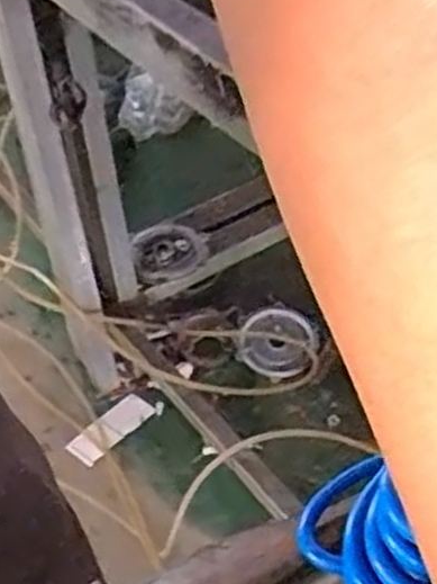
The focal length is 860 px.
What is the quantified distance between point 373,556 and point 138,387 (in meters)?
1.23

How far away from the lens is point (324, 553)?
1.135ft

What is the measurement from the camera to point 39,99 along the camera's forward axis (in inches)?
44.76

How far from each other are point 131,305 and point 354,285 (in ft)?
4.56

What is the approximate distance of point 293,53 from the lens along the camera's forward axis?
0.17 meters

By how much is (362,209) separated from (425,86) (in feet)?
0.09

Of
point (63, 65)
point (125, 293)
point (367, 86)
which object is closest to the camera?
point (367, 86)

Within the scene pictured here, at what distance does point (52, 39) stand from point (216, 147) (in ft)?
2.80

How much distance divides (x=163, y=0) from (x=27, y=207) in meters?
0.94

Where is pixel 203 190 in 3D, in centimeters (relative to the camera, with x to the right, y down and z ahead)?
(-3.3, -22.3, 199.3)

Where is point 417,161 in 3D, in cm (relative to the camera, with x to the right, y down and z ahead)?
(3.8, -2.4, 16.9)

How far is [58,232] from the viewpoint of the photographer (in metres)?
1.26

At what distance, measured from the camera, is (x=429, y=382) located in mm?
191

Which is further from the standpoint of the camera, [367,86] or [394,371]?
[394,371]

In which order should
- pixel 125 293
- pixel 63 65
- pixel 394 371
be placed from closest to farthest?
pixel 394 371 → pixel 63 65 → pixel 125 293

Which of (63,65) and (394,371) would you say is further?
(63,65)

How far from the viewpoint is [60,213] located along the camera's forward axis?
4.120 feet

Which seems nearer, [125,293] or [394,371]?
[394,371]

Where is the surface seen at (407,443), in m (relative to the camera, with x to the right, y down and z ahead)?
(0.047, 0.038, 0.210)

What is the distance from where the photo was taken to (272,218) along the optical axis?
1.57 m

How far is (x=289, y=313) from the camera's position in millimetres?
1595

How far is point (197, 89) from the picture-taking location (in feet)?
2.32

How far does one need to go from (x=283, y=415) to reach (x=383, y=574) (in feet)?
3.94
